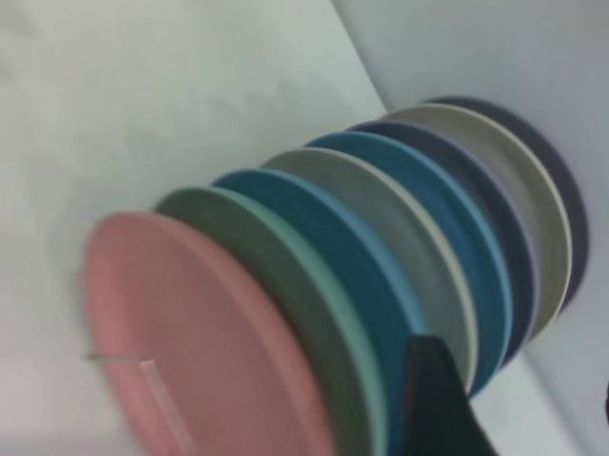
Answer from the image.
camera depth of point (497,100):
493mm
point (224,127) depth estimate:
491mm
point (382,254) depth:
264mm
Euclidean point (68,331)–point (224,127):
207mm
